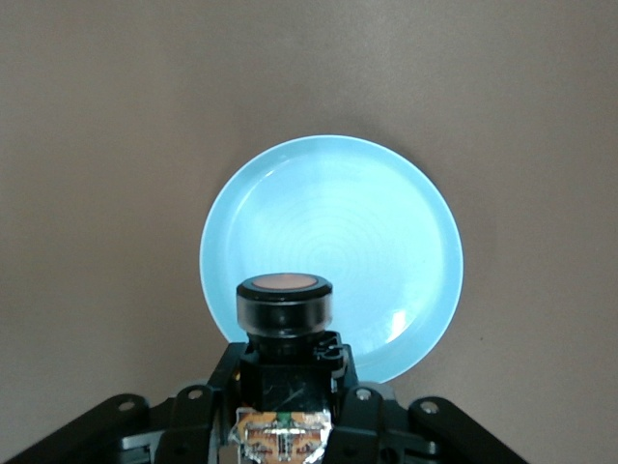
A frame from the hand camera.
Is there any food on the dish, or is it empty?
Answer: The dish looks empty, though the gripper hides part of it.
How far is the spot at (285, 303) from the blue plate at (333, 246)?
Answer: Roughly 0.152 metres.
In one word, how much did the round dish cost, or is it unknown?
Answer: Unknown
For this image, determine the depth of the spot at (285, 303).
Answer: Roughly 0.128 metres.
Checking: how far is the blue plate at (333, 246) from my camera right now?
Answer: Roughly 0.277 metres.
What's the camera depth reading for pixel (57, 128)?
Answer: Roughly 0.292 metres.
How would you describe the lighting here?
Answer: Fairly dim, with a bright glare on the dish
